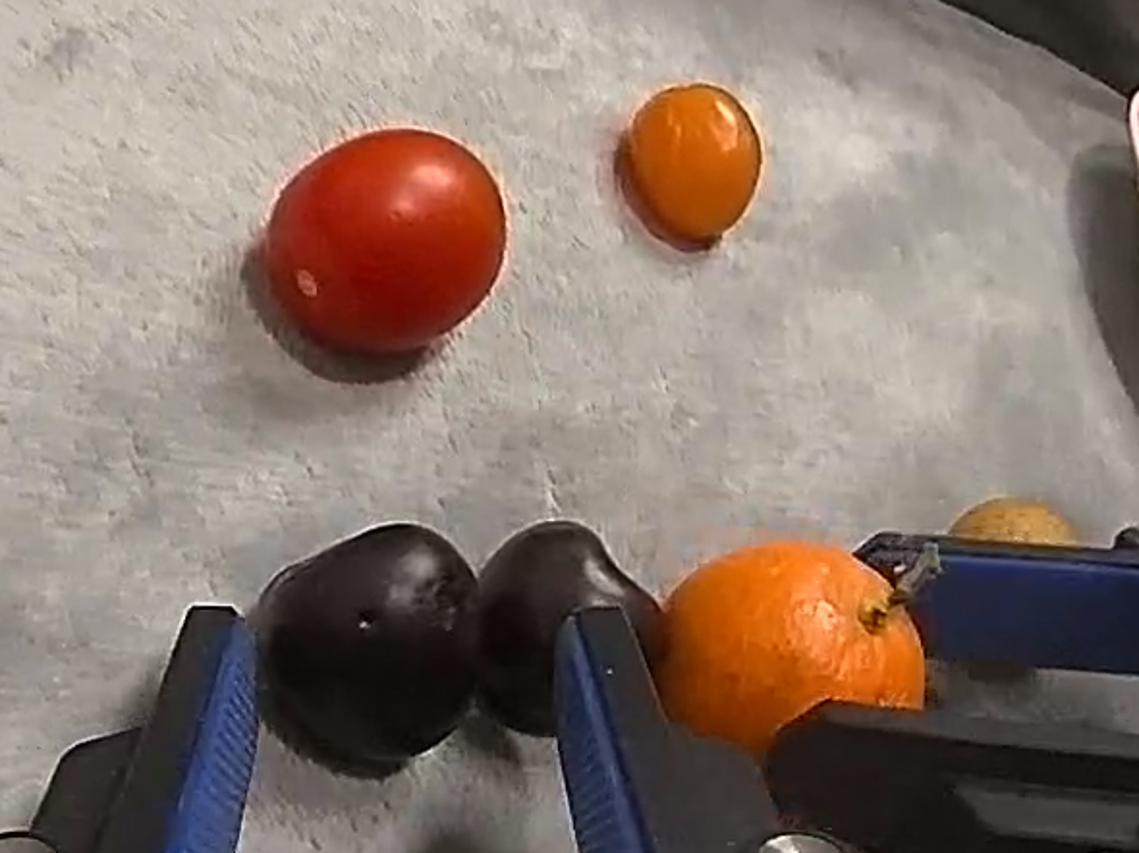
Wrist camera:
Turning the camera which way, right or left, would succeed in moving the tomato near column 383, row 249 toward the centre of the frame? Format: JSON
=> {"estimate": "left"}
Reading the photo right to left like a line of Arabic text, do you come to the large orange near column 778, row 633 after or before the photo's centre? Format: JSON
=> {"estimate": "before"}
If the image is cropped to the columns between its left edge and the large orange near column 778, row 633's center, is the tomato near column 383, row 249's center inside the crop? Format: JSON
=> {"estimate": "yes"}
